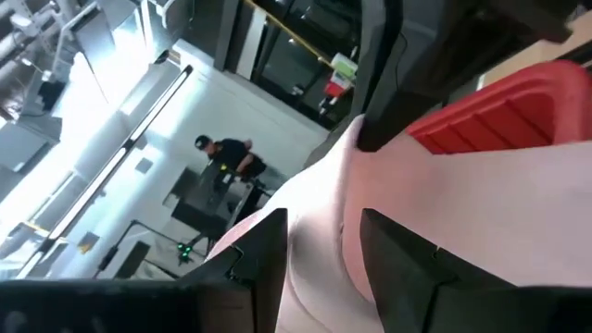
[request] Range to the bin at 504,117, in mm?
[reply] about 292 mm
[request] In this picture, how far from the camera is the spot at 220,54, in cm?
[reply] about 466.9 cm
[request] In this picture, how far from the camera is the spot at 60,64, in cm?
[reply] about 245.8 cm
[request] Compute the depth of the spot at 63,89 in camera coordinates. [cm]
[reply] about 253.1 cm
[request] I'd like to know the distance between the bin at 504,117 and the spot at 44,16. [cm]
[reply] about 302.2 cm
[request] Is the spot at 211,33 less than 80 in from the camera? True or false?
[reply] false
